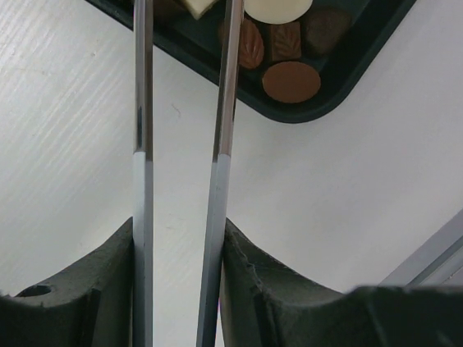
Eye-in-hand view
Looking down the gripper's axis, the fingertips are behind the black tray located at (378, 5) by 5 inches.
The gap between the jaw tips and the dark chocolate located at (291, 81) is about 5 inches.
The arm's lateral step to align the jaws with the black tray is 5 inches right.
